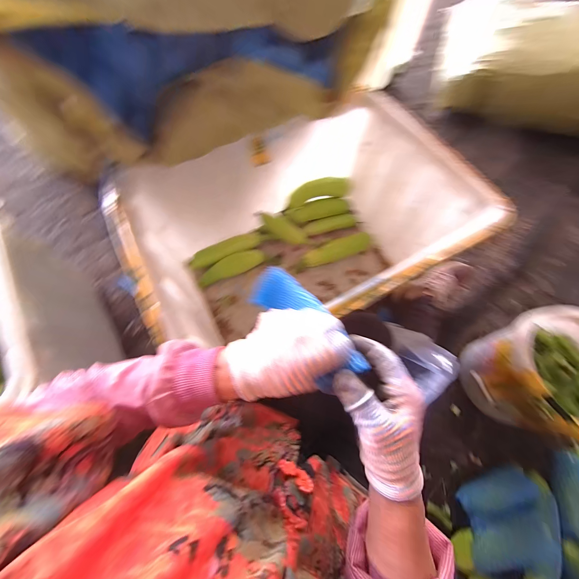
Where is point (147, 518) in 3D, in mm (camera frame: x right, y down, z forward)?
(-94, 151, 161)

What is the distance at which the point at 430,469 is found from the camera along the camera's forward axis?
0.61 m

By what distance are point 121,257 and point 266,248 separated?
458 millimetres

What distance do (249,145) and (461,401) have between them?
2.933 ft

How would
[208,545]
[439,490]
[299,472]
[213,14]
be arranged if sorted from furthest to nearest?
[439,490], [213,14], [299,472], [208,545]

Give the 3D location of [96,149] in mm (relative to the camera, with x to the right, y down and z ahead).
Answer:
(-305, -221, 387)

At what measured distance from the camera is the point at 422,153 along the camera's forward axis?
609 millimetres

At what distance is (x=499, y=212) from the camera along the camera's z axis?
19.05 inches

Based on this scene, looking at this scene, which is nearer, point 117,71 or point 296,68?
point 117,71

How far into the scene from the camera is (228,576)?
0.536ft

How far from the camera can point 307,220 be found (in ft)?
2.73

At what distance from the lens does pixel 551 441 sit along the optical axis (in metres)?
0.61

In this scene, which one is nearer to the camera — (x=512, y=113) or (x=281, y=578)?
(x=281, y=578)

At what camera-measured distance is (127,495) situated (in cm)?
15.6

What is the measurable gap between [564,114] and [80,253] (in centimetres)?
211.8

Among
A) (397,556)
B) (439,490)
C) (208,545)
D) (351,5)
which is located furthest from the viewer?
(439,490)

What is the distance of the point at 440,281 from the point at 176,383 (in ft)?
2.41

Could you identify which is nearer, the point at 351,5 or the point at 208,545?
the point at 208,545

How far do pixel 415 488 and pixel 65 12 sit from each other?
2.021 ft

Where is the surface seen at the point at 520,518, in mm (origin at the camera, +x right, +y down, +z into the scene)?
(484, 481, 513)

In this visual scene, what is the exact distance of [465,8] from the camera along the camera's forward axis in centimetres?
130.1

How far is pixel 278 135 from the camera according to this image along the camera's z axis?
666 mm

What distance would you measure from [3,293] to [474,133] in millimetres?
2061
